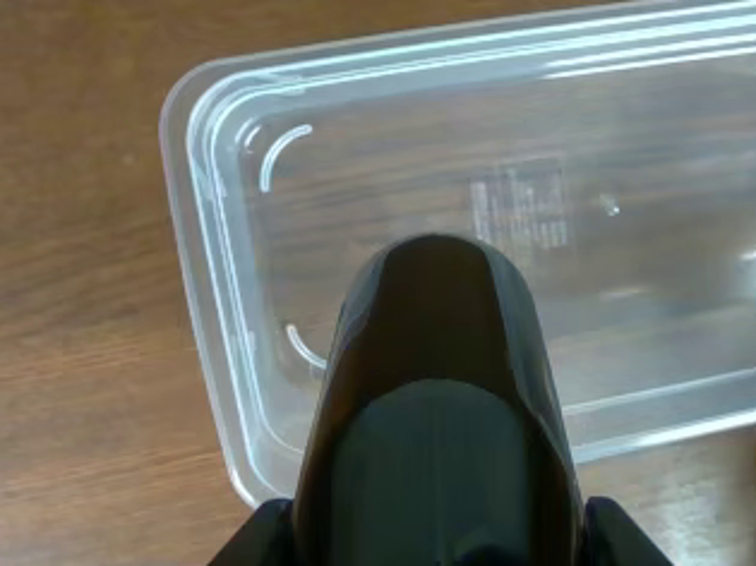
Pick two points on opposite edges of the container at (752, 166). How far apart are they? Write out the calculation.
Real size ~ 13.2 cm
Opposite edges: (648, 2), (705, 430)
Size in pixels = sqrt((705 - 648)**2 + (430 - 2)**2) = 432 px
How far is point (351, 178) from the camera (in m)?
0.314
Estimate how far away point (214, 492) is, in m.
0.321
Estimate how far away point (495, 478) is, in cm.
7.9
